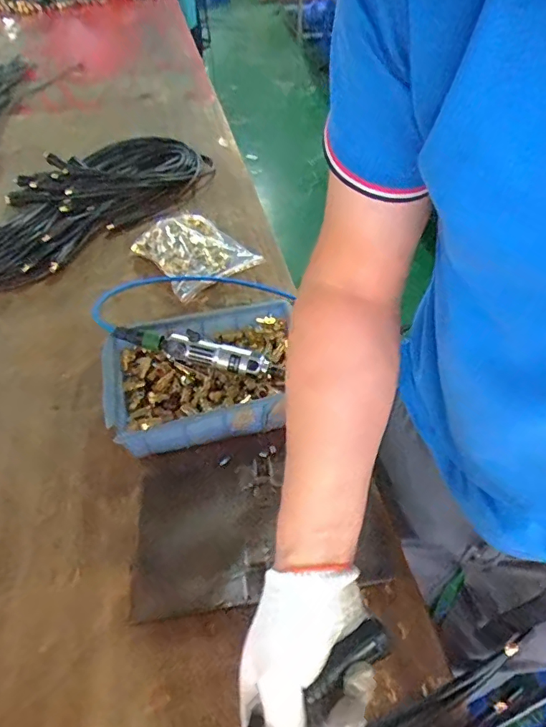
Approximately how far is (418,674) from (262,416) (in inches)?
13.82

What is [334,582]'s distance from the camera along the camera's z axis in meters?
0.365

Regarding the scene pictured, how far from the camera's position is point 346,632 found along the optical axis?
14.31 inches

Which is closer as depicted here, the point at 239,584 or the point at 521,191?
the point at 521,191

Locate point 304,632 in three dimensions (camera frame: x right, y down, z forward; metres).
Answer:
(0.022, 0.189, 0.348)

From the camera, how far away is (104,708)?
0.498m

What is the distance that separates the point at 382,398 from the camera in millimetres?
411

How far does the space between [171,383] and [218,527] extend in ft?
0.778

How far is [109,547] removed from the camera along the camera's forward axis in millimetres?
611

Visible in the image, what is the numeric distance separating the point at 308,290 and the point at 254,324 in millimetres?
402

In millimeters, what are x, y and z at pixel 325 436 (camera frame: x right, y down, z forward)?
(42, 57, 389)

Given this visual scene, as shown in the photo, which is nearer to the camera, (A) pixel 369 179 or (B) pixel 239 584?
(A) pixel 369 179

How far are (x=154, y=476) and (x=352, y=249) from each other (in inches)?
17.36

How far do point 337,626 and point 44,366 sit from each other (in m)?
0.666

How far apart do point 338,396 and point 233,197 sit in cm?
97.1

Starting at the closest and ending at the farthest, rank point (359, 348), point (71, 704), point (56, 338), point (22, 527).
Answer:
point (359, 348), point (71, 704), point (22, 527), point (56, 338)

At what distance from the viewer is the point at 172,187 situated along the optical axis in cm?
120.5

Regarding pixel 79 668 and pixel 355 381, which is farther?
pixel 79 668

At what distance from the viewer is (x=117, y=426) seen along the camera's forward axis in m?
0.650

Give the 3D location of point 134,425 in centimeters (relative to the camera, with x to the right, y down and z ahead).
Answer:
(-19.3, 8.6, 68.6)

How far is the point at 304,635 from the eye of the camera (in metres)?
0.347

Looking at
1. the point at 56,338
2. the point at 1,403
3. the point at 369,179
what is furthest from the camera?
the point at 56,338

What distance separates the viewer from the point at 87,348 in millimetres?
867
